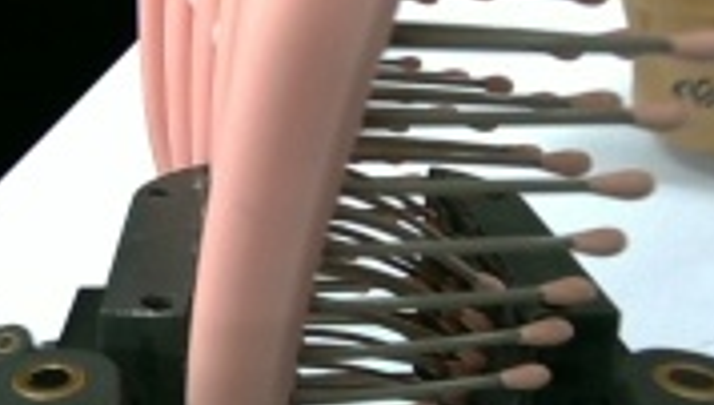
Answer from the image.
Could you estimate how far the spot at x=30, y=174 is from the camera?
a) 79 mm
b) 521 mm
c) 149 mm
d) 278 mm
b

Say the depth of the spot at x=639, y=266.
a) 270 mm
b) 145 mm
a

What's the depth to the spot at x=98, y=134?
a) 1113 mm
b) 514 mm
b

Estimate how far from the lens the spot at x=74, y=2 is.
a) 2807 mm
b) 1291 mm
b

